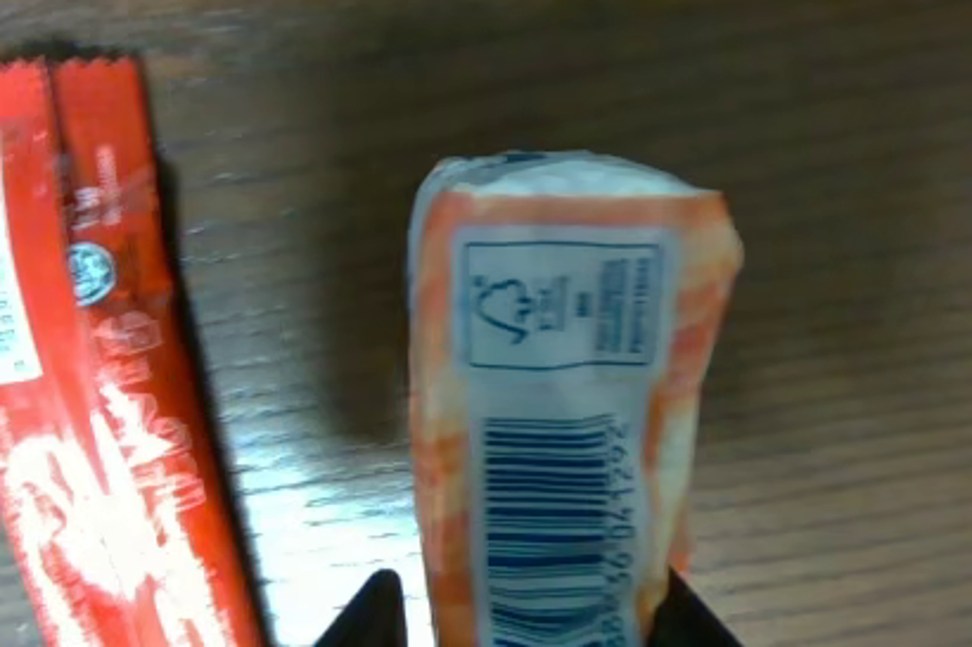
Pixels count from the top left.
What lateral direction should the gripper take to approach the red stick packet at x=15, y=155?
left
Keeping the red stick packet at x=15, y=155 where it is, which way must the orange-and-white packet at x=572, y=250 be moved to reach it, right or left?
left
